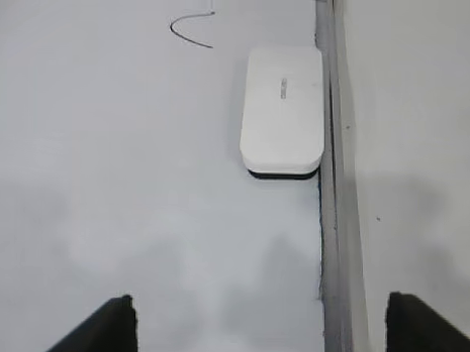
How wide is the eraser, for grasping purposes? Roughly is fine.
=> Approx. 62mm.
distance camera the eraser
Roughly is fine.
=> Approx. 380mm.
